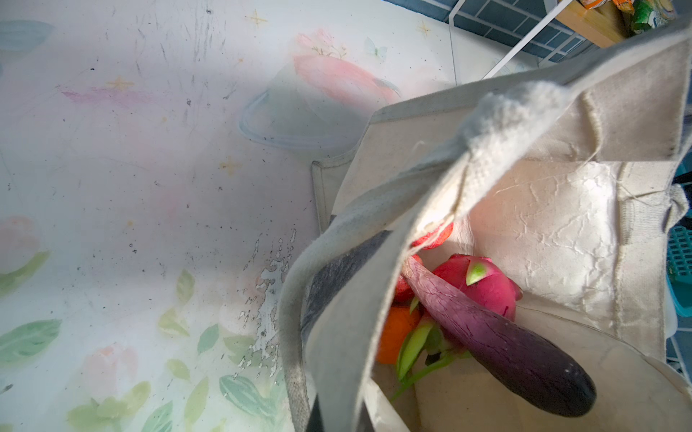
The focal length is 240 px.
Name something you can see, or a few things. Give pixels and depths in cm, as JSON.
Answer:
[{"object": "purple aubergine", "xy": [505, 344], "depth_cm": 16.5}]

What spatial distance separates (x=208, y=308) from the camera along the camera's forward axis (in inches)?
9.79

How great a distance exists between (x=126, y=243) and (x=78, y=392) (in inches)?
4.77

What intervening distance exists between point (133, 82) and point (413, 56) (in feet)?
1.455

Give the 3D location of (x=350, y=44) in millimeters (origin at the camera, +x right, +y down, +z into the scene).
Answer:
(22, -296, 403)

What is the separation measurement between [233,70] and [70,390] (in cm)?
35.3

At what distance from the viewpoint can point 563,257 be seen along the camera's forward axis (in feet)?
0.745

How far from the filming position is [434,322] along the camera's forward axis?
0.758ft

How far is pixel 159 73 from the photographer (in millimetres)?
282

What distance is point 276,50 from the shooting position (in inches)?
13.68

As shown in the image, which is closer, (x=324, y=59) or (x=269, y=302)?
(x=269, y=302)

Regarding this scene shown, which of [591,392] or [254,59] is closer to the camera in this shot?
[591,392]

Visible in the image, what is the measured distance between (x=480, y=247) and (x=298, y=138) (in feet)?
0.872

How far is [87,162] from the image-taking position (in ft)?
0.785

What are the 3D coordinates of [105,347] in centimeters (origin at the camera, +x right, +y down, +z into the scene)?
(-20.6, 9.3, 21.4)

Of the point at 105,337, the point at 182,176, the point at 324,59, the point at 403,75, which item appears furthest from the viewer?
the point at 403,75

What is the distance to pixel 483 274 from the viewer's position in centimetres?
24.0

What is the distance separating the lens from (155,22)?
11.55 inches
